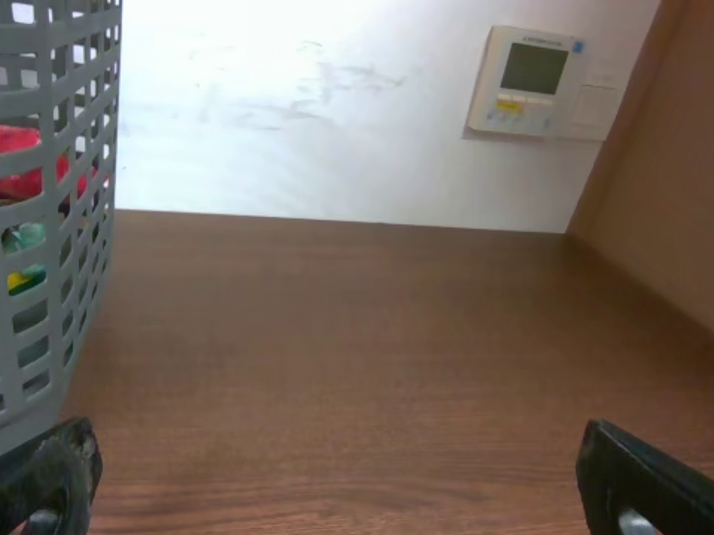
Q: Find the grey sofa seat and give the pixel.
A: I don't see any grey sofa seat in this image.
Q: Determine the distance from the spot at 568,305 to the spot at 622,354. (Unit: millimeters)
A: 85mm
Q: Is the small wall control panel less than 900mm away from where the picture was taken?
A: yes
